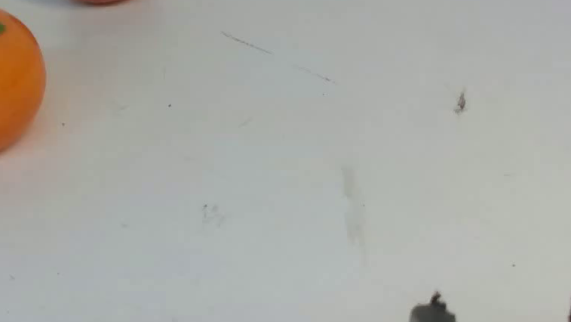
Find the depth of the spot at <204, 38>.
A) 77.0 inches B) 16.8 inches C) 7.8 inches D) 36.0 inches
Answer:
B
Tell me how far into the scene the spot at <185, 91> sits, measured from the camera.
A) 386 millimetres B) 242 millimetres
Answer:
A
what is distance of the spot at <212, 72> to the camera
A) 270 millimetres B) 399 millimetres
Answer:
B
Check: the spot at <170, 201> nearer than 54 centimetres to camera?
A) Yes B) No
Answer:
A
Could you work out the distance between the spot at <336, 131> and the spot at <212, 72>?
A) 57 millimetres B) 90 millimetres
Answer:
B
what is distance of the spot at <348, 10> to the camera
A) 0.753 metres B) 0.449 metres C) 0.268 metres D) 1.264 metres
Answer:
B
